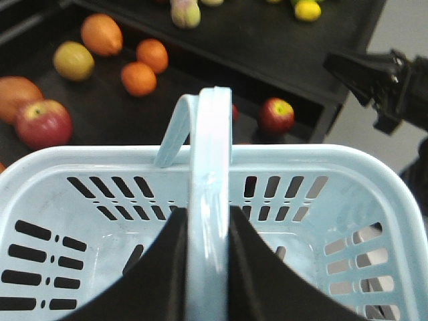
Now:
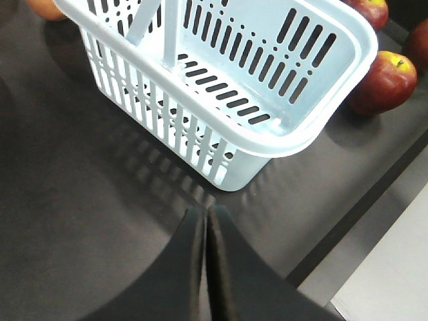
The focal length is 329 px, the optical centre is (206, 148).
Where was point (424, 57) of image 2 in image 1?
[269, 131]
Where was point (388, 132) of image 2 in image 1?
hidden
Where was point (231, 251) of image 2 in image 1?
on the gripper
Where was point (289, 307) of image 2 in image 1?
on the gripper
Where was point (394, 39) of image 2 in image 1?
[250, 116]
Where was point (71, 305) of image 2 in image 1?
out of view
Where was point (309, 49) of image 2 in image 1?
hidden
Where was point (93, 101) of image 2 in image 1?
hidden
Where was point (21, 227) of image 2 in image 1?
out of view
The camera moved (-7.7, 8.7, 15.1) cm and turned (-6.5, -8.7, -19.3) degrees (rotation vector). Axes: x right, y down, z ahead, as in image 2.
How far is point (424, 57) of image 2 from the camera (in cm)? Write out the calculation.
Match in image 1: (269, 131)
Lens distortion: small
With the camera's turn undone = (269, 131) rotated by (6.5, 8.7, 19.3) degrees = (331, 124)
Disparity in x = 331 - 424 = -93 px
Pixels from centre = 331 - 206 = 125 px
Depth = (focal length · move right - pixels from centre · move ahead) / disparity = (329 · (-7.7) - 125 · 15.1) / (-93) = (-2533.3 - 1887.5) / (-93) = -4420.8 / (-93) = 47.5 cm
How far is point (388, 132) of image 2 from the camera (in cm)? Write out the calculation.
Match in image 1: hidden, so can't triangulate
Depth by eye ≈ 45.1 cm
